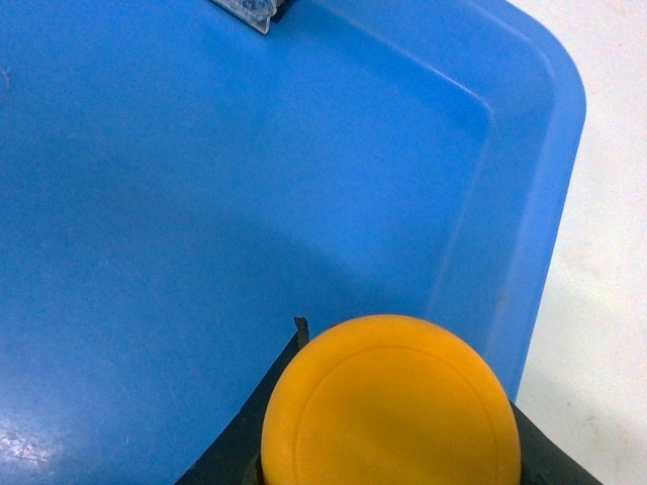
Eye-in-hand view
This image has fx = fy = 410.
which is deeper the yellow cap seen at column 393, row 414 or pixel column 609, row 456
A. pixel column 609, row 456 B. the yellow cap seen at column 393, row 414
A.
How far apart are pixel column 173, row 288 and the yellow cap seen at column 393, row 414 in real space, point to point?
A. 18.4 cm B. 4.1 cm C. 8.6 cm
C.
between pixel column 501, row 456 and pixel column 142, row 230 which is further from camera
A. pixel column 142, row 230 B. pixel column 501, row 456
A.
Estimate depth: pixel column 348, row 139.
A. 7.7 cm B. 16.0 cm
B.
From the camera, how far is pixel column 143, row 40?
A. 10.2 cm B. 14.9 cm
B.
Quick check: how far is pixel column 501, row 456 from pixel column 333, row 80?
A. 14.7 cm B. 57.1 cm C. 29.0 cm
A.
